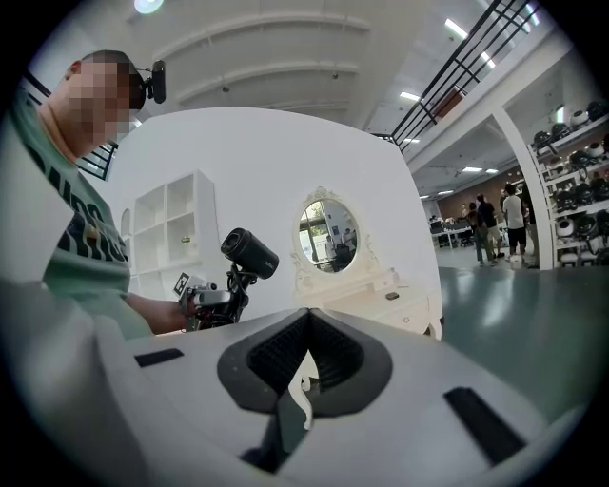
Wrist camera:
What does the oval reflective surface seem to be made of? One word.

Glass

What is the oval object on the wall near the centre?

A mirror with an ornate frame

What's the range from the camera to the table at column 376, row 291? Answer in a sentence.

From the viewpoint of this photo, the table at column 376, row 291 is 94.4cm away.

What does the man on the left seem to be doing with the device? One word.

Holding

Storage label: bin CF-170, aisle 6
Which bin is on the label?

CF-170

